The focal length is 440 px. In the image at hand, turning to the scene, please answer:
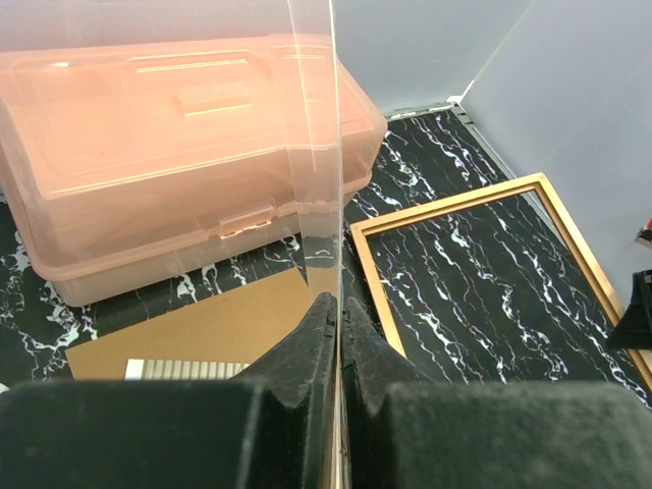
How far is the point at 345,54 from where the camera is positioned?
721mm

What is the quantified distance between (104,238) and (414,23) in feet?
2.00

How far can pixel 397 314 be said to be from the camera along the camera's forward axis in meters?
0.66

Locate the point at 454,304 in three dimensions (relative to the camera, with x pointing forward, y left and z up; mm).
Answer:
(688, -204, -94)

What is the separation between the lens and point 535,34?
86.8 cm

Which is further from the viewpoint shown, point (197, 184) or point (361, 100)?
point (361, 100)

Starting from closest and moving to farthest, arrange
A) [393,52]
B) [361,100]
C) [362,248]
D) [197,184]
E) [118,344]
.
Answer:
[197,184], [118,344], [361,100], [362,248], [393,52]

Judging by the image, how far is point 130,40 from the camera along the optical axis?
1.675 ft

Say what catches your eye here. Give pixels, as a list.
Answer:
- clear sheet (313,132)

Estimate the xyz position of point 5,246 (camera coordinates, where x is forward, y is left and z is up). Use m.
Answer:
(0.542, 0.386, -0.002)

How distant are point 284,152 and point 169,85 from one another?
13.9 centimetres

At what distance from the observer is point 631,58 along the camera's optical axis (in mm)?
746

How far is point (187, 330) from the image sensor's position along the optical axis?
0.55 m

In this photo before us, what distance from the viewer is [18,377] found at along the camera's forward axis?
47.2 cm

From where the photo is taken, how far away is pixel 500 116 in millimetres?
987

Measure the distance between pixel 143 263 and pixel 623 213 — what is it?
0.86 m

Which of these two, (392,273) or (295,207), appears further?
(392,273)

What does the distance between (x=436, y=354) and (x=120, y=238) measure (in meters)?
0.45
